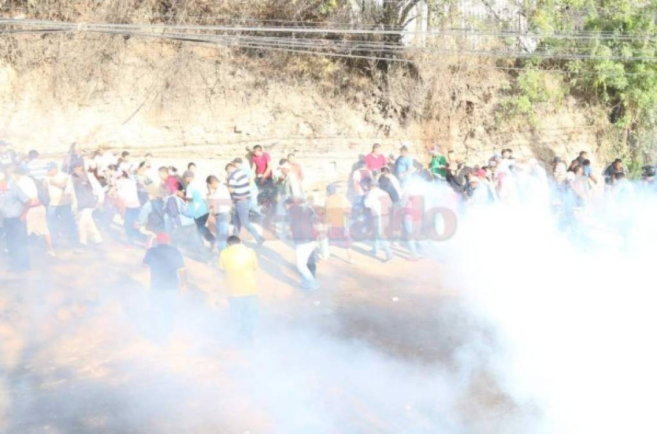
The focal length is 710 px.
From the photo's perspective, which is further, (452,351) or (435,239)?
(435,239)

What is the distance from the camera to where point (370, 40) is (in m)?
19.7

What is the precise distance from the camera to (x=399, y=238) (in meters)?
13.1

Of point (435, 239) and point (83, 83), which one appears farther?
point (83, 83)

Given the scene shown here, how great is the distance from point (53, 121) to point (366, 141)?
8.05 m

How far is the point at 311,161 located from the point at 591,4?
9015 mm

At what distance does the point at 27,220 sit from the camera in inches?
555

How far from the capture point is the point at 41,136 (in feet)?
56.5

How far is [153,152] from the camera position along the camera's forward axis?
57.9 ft

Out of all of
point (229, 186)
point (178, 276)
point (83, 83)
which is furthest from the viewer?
point (83, 83)

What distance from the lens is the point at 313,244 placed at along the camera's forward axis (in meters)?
10.8

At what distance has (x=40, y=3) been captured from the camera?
61.1ft

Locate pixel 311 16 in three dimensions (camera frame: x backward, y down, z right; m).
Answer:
(-19.64, -5.56, -0.48)

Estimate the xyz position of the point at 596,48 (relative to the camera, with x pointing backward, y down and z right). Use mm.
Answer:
(-19797, -4708, 7493)

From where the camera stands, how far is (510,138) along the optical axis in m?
20.9

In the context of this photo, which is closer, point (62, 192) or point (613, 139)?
point (62, 192)

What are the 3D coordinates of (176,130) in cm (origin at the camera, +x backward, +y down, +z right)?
(-1812, -220, -388)

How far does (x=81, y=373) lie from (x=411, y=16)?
1437cm

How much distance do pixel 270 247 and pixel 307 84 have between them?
25.6 ft

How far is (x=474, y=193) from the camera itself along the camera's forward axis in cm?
1282

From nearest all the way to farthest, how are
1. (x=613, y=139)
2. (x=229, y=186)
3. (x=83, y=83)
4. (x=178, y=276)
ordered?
(x=178, y=276)
(x=229, y=186)
(x=83, y=83)
(x=613, y=139)

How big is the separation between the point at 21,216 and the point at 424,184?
23.8ft

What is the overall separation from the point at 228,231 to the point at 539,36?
1250 cm
